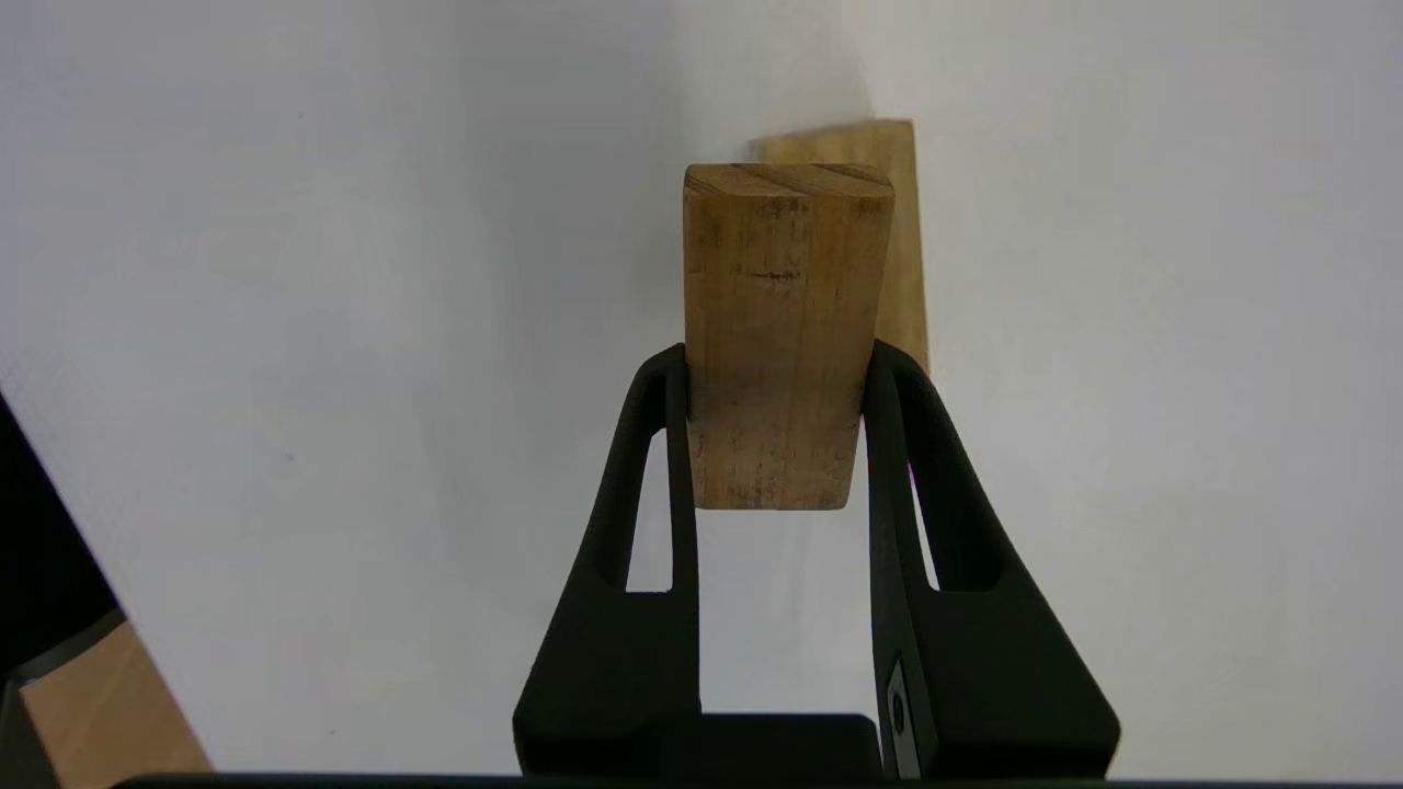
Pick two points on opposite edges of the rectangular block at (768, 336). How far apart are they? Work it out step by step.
Actual size ≈ 3.2 cm
Edge pixels: (685, 336), (873, 336)
Apparent size = 873 − 685 = 188 px
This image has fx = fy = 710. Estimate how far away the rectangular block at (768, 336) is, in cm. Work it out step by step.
Depth = focal length × actual size / apparent size = 710 × 3.2 / 188 = 12.1 cm
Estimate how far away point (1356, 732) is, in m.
0.30
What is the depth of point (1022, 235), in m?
0.22
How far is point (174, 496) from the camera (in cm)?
22.8
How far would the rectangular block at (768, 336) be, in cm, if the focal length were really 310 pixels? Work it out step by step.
Depth = focal length × actual size / apparent size = 310 × 3.2 / 188 = 5.3 cm
